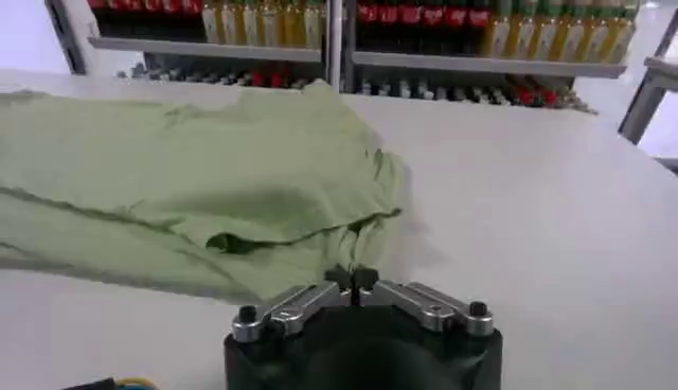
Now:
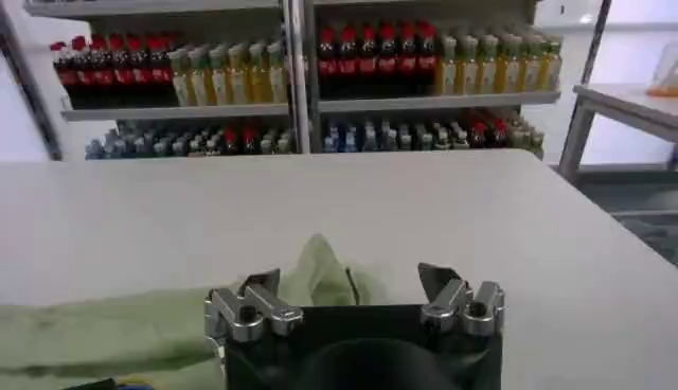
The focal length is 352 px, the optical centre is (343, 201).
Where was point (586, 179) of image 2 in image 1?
hidden
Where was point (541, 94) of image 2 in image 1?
[603, 67]
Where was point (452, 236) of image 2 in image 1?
[498, 193]
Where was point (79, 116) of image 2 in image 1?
[106, 44]
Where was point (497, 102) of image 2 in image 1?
[550, 71]
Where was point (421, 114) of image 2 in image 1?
[463, 78]
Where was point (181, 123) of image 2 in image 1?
[208, 63]
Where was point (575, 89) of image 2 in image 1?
[647, 62]
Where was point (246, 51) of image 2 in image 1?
out of view
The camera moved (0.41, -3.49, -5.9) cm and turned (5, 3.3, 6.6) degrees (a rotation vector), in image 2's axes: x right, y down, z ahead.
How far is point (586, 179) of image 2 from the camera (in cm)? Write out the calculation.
Match in image 1: hidden, so can't triangulate
Estimated depth ≈ 210.5 cm
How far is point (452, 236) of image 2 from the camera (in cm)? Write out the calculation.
Match in image 1: (498, 193)
Lens distortion: small
Without the rotation = (498, 193) rotated by (-5, -3.3, -6.6) degrees = (474, 207)
Disparity in y = 207 - 236 = -29 px
Pixels from centre = 207 - 201 = 6 px
Depth = (focal length · move down - pixels from centre · move ahead) / disparity = (352 · (-3.49) - 6 · (-5.9)) / (-29) = (-1228.48 - (-35.4)) / (-29) = -1193.08 / (-29) = 41.1 cm
